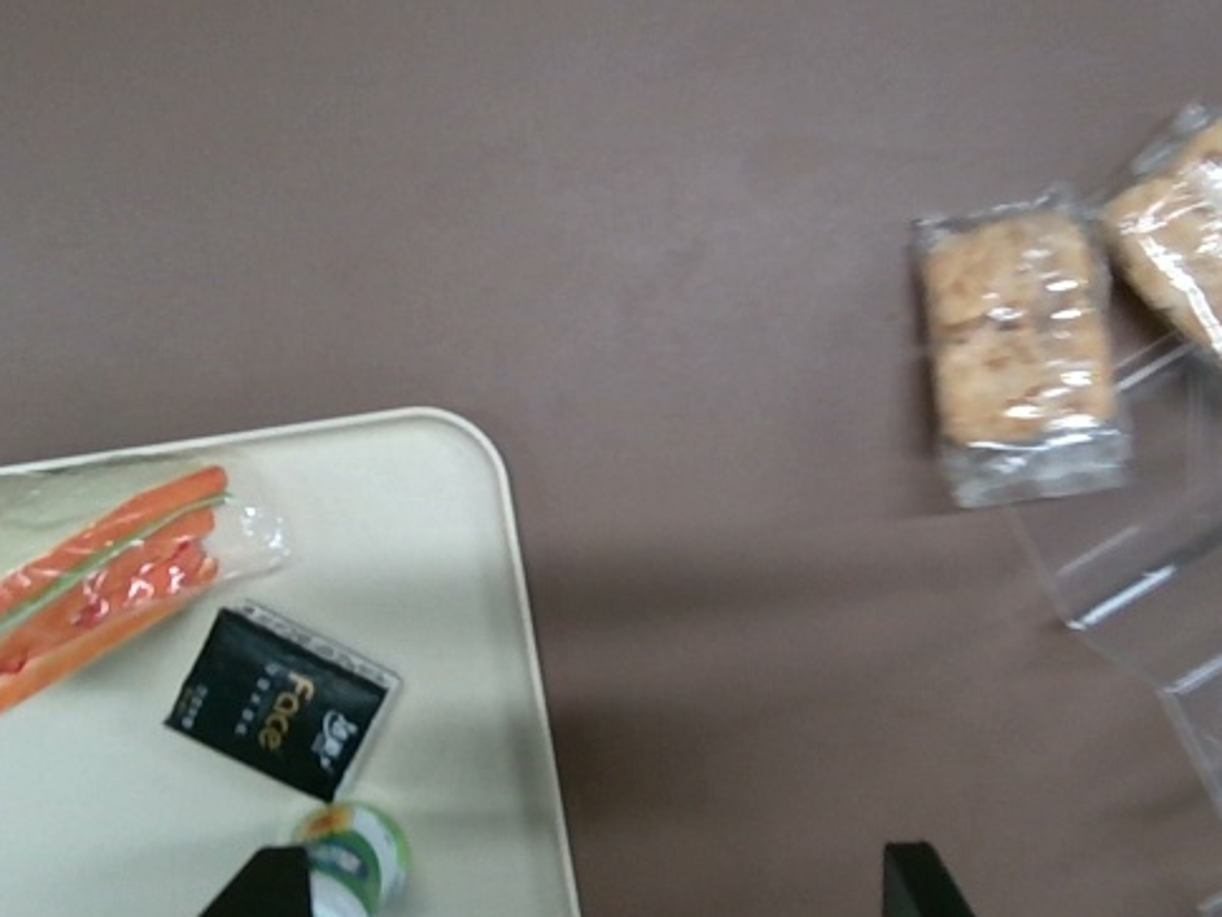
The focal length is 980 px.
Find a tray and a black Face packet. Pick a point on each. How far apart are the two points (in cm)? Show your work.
Tray: pixel (54, 839), depth ≈ 40.8 cm
Black Face packet: pixel (278, 695), depth ≈ 37.5 cm
Difference across the image ≈ 12.9 cm
Depth difference = 40.8 - 37.5 = 3.3 cm
Distance = √(difference across the image² + depth difference²) = √(12.9² + 3.3²) = 13.3 cm
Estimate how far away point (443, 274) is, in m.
0.388
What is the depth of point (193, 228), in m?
0.382
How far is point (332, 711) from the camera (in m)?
0.377
